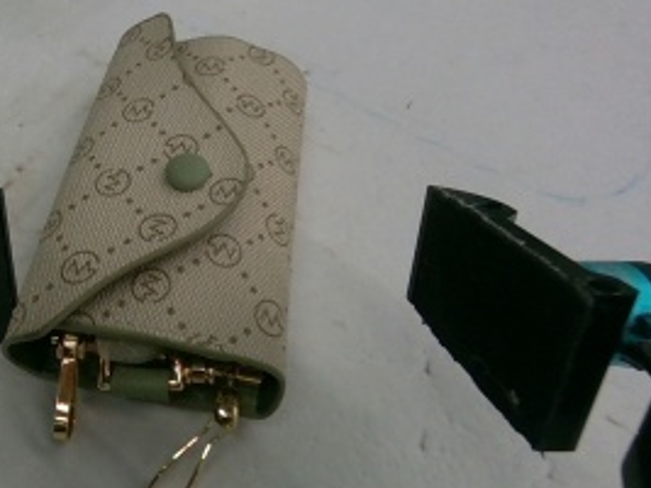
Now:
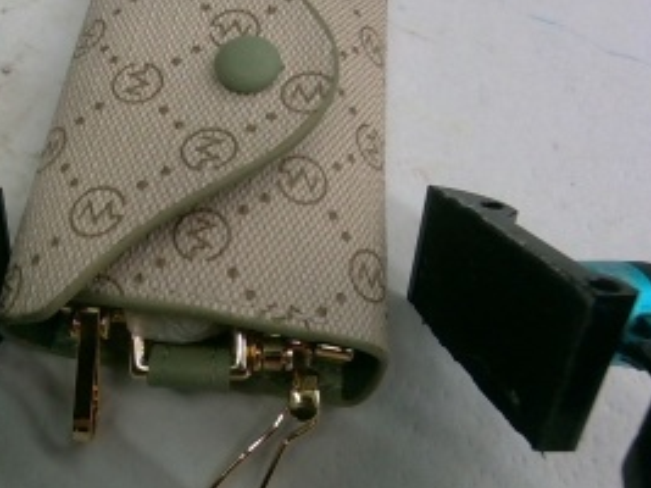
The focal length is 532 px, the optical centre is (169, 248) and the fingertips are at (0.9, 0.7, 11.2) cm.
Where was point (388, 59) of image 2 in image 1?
[304, 168]
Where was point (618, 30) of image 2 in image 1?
[484, 150]
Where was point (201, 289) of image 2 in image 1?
[148, 322]
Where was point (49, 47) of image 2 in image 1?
[53, 153]
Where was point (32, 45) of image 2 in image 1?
[40, 151]
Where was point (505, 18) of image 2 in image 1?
[400, 139]
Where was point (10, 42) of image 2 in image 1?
[24, 148]
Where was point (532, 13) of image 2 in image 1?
[420, 136]
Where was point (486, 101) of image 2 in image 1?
[382, 199]
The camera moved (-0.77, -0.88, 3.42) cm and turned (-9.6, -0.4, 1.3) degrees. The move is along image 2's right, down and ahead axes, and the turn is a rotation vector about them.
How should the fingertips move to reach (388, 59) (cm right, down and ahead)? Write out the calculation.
Same point in image 1: (304, 168)
Lens distortion: small
Corrected for the turn = (304, 168) rotated by (9.6, 0.4, -1.3) degrees = (311, 70)
Disparity in x = 311 − 388 = -77 px
Pixels from centre = 311 − 169 = 142 px
Depth = (focal length × move right − pixels from centre × move ahead) / disparity = (532 × (-0.77) − 142 × 3.42) / (-77) = (-409.64 − 485.64) / (-77) = -895.28 / (-77) = 11.6 cm
Right of the camera = (x − centre x) × depth / focal length = (388 − 169) × 11.6 / 532 = 4.8 cm
Down from the camera = (y − centre y) × depth / focal length = (59 − 248) × 11.6 / 532 = -4.1 cm
Offset = (right, down, depth) − fingertips = (4.8, -4.1, 11.6) − (0.9, 0.7, 11.2) = (3.9, -4.8, 0.4) cm
Is that point where the fingertips would close? no
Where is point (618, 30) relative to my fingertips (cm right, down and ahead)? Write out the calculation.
Same point in image 1: (484, 150)
Lens distortion: small
Corrected for the turn = (484, 150) rotated by (9.6, 0.4, -1.3) degrees = (501, 46)
Disparity in x = 501 − 618 = -117 px
Pixels from centre = 501 − 169 = 332 px
Depth = (focal length × move right − pixels from centre × move ahead) / disparity = (532 × (-0.77) − 332 × 3.42) / (-117) = (-409.64 − 1135.44) / (-117) = -1545.08 / (-117) = 13.2 cm
Right of the camera = (x − centre x) × depth / focal length = (618 − 169) × 13.2 / 532 = 11.1 cm
Down from the camera = (y − centre y) × depth / focal length = (30 − 248) × 13.2 / 532 = -5.4 cm
Offset = (right, down, depth) − fingertips = (11.1, -5.4, 13.2) − (0.9, 0.7, 11.2) = (10.2, -6.1, 2.0) cm
Is that point where the fingertips would close? no
